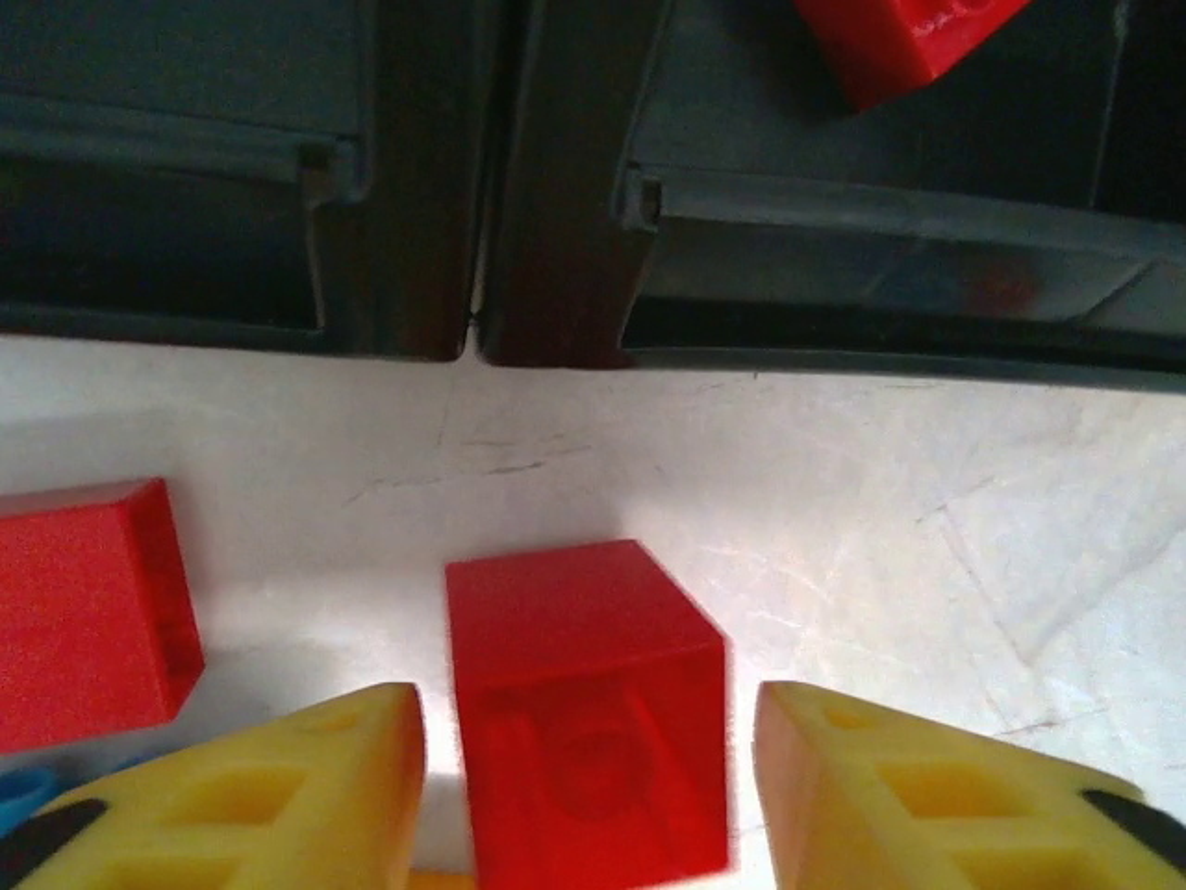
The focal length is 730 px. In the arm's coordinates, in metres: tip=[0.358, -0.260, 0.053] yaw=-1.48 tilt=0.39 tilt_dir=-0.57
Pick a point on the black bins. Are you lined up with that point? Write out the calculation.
Black bins: pixel (556, 223)
Going straight down, the gripper lands at: (588, 722)
Error right in the image ≈ -0.008 m
Error up in the image ≈ 0.059 m
Image right, in the arm's axes = (cos(yaw), sin(yaw)) = (cos(-1.48), sin(-1.48)) = (0.091, -0.996)
Image up, in the arm's axes = (-sin(yaw), cos(yaw)) = (0.996, 0.091)
Move = error right * image right + error up * image up = -0.008 * (0.091, -0.996) + 0.059 * (0.996, 0.091) = (0.058, 0.013) m
New position = tip + move = (0.358, -0.260) + (0.058, 0.013) = (0.416, -0.247) m
Distance to move = sqrt(0.058^2 + 0.013^2) = 0.059 m
Lined up (within 0.02 m)? 0.059 >= 0.02, so no
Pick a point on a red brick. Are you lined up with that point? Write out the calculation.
Red brick: pixel (579, 668)
Going straight down, the gripper lands at: (588, 722)
Error right in the image ≈ -0.005 m
Error up in the image ≈ 0.014 m
Image right, in the arm's axes = (cos(yaw), sin(yaw)) = (cos(-1.48), sin(-1.48)) = (0.091, -0.996)
Image up, in the arm's axes = (-sin(yaw), cos(yaw)) = (0.996, 0.091)
Move = error right * image right + error up * image up = -0.005 * (0.091, -0.996) + 0.014 * (0.996, 0.091) = (0.013, 0.006) m
New position = tip + move = (0.358, -0.260) + (0.013, 0.006) = (0.371, -0.254) m
Distance to move = sqrt(0.013^2 + 0.006^2) = 0.014 m
Lined up (within 0.02 m)? 0.014 < 0.02, so yes
